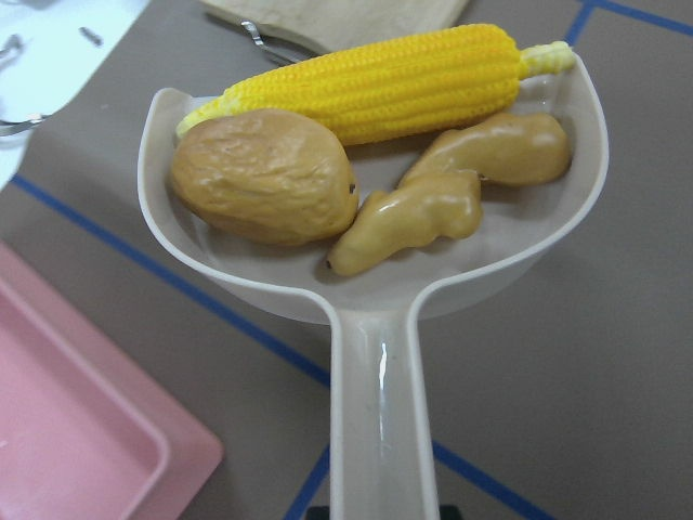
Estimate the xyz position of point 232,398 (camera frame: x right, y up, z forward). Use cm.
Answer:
(-8.6, -10.1, 37.8)

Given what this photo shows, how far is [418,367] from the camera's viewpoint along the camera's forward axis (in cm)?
15.0

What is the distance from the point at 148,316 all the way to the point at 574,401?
327 mm

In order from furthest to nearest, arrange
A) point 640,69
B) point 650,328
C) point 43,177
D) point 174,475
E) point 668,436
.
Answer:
point 43,177, point 640,69, point 650,328, point 668,436, point 174,475

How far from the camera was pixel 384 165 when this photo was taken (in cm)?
23.9

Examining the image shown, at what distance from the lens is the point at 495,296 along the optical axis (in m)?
0.37

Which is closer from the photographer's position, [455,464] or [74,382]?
[455,464]

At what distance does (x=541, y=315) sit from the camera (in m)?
0.36

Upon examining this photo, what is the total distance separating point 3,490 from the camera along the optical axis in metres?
0.38

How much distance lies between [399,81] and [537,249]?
0.10 m

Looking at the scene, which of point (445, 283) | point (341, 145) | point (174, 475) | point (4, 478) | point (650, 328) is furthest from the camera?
point (4, 478)

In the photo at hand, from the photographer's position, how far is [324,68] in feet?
0.73

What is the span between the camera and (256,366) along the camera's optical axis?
383mm

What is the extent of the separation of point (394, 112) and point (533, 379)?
0.721ft

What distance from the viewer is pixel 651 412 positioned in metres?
0.33

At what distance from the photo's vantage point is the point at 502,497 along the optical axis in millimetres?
326

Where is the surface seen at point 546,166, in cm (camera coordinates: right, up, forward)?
(8.4, 4.1, 21.3)

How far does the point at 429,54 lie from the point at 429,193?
6.2cm

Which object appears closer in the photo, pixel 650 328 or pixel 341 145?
pixel 341 145

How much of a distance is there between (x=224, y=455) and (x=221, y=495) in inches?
1.05

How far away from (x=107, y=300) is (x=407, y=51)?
330 mm

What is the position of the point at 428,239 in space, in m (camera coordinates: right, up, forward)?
(0.035, 0.010, 0.216)

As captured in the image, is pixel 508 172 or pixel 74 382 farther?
pixel 74 382
